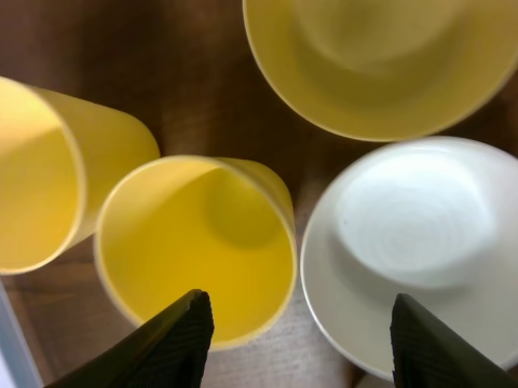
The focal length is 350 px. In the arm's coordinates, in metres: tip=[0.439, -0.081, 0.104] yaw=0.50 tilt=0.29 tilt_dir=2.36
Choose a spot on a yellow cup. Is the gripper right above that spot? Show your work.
Yellow cup: pixel (49, 147)
Spot straight below the gripper: (309, 246)
Offset right in the image ≈ -0.142 m
Offset up in the image ≈ 0.045 m
Image right, in the arm's axes = (cos(yaw), sin(yaw)) = (cos(0.50), sin(0.50)) = (0.878, 0.479)
Image up, in the arm's axes = (-sin(yaw), cos(yaw)) = (-0.479, 0.878)
Move = offset right × image right + offset up × image up = -0.142 × (0.878, 0.479) + 0.045 × (-0.479, 0.878) = (-0.146, -0.029) m
New position = tip + move = (0.439, -0.081) + (-0.146, -0.029) = (0.293, -0.110) m
Length of the move = √((-0.146)² + (-0.029)²) = 0.149 m
Lined up (within 0.02 m)? 0.149 ≥ 0.02, so no
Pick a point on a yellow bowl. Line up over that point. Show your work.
Yellow bowl: pixel (399, 104)
Spot straight below the gripper: (309, 246)
Offset right in the image ≈ 0.045 m
Offset up in the image ≈ 0.068 m
Image right, in the arm's axes = (cos(yaw), sin(yaw)) = (cos(0.50), sin(0.50)) = (0.878, 0.479)
Image up, in the arm's axes = (-sin(yaw), cos(yaw)) = (-0.479, 0.878)
Move = offset right × image right + offset up × image up = 0.045 × (0.878, 0.479) + 0.068 × (-0.479, 0.878) = (0.007, 0.081) m
New position = tip + move = (0.439, -0.081) + (0.007, 0.081) = (0.446, 0.000) m
Length of the move = √(0.007² + 0.081²) = 0.081 m
Lined up to begin with (within 0.02 m)? 0.081 ≥ 0.02, so no
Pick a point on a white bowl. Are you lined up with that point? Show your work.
White bowl: pixel (442, 190)
Spot straight below the gripper: (309, 246)
Offset right in the image ≈ 0.072 m
Offset up in the image ≈ 0.021 m
Image right, in the arm's axes = (cos(yaw), sin(yaw)) = (cos(0.50), sin(0.50)) = (0.878, 0.479)
Image up, in the arm's axes = (-sin(yaw), cos(yaw)) = (-0.479, 0.878)
Move = offset right × image right + offset up × image up = 0.072 × (0.878, 0.479) + 0.021 × (-0.479, 0.878) = (0.053, 0.053) m
New position = tip + move = (0.439, -0.081) + (0.053, 0.053) = (0.492, -0.028) m
Length of the move = √(0.053² + 0.053²) = 0.075 m
Lined up (within 0.02 m)? 0.075 ≥ 0.02, so no
